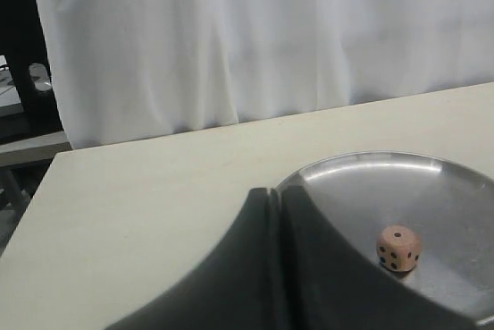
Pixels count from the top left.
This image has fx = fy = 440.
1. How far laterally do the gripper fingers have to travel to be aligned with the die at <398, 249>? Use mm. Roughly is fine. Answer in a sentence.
The side offset from the fingertips to the die at <398, 249> works out to 99 mm to the right.
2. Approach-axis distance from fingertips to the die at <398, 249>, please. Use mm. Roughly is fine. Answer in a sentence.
Only counting the approach direction, the die at <398, 249> is forward of the fingertip plane by 202 mm.
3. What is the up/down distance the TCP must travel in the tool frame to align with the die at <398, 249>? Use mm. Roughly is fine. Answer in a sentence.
From the hand camera's perspective, the die at <398, 249> is offset from the gripper centerline by 154 mm down.
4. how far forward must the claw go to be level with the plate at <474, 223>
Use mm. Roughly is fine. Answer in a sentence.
Looking down the gripper's axis, the fingertips are behind the plate at <474, 223> by 260 mm.
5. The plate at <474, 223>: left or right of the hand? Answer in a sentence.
Aligning the TCP with the plate at <474, 223> requires a shift to the right.
